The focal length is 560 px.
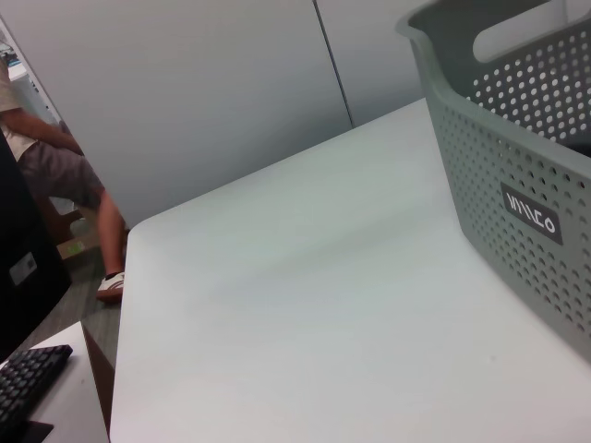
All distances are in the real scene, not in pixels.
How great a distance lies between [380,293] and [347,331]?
1.86 inches

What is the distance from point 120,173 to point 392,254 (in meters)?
0.49

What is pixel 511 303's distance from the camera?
40.8 centimetres

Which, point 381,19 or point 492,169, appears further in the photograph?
point 381,19

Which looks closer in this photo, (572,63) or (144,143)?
(572,63)

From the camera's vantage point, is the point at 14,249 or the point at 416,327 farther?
the point at 14,249

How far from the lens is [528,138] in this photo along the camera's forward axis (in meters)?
0.29

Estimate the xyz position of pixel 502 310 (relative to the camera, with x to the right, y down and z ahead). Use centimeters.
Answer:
(14.5, 6.2, 40.6)

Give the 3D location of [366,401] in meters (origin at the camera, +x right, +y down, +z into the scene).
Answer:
(0.044, 0.121, 0.384)

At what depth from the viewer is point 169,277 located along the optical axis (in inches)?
24.34

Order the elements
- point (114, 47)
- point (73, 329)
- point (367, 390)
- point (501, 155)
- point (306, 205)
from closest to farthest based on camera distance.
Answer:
1. point (501, 155)
2. point (367, 390)
3. point (306, 205)
4. point (114, 47)
5. point (73, 329)

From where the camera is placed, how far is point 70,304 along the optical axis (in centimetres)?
213.2

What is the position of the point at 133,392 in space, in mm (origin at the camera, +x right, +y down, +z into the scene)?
(-142, 143, 479)

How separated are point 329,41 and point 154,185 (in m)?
0.33

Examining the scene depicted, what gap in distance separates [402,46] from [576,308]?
1.810 ft

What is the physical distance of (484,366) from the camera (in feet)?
1.22

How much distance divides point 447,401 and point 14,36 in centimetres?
68.9

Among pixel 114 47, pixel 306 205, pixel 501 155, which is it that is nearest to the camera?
pixel 501 155

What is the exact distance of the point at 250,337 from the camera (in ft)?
1.59

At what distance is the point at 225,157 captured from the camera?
2.743ft

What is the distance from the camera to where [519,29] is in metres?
0.80

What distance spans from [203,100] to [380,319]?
1.549ft

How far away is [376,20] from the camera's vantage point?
76.3cm
